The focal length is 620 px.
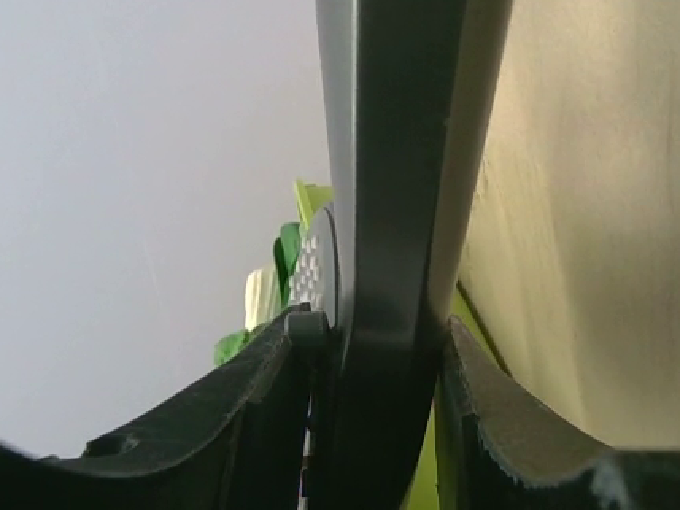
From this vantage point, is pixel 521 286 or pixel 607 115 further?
pixel 521 286

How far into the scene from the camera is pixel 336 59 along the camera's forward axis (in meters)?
0.074

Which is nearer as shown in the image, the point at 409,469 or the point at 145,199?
the point at 409,469

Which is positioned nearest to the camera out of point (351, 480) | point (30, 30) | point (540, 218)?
point (351, 480)

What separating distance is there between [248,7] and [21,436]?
487 mm

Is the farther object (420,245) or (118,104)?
(118,104)

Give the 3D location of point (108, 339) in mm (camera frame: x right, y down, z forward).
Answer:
(-232, 84, 659)

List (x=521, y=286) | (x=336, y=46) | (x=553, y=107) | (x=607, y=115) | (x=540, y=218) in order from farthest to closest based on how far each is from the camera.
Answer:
1. (x=521, y=286)
2. (x=540, y=218)
3. (x=553, y=107)
4. (x=607, y=115)
5. (x=336, y=46)

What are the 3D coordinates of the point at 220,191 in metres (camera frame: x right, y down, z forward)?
(-0.121, -0.066, 0.649)

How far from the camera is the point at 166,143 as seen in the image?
2.090ft

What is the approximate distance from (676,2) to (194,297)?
58.7 cm

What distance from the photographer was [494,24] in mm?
66

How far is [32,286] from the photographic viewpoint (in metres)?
0.643

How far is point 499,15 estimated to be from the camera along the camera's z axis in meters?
0.065

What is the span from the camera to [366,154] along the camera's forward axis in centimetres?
7.8

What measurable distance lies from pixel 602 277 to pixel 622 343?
0.86 inches

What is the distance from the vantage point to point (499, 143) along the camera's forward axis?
253 mm

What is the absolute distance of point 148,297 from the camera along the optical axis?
65.7 centimetres

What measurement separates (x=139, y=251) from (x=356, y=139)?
60.8 centimetres

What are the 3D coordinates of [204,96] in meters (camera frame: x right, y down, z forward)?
(-0.136, -0.161, 0.634)

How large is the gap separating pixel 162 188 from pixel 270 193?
0.107m

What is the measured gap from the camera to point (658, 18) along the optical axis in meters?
0.136

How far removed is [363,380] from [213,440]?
3.4 centimetres
